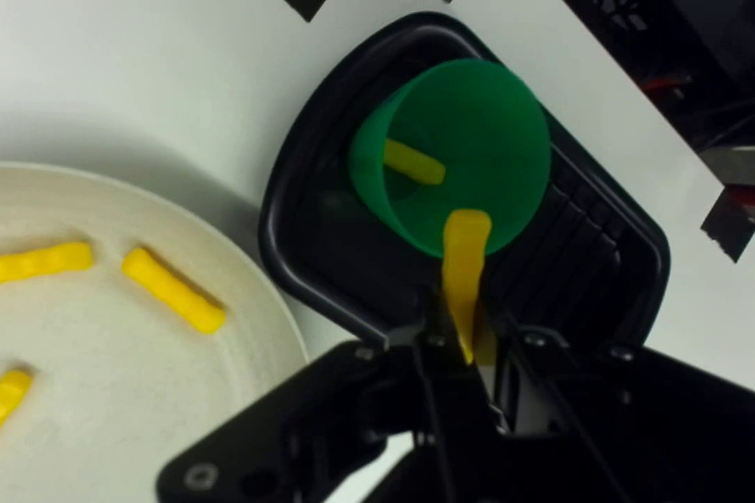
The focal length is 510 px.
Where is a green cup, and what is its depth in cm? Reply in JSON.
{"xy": [463, 114], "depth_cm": 24.1}
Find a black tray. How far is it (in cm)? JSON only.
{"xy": [575, 278], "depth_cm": 32.6}
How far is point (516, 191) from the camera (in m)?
0.227
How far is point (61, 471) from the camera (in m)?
0.241
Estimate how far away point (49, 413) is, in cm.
23.5
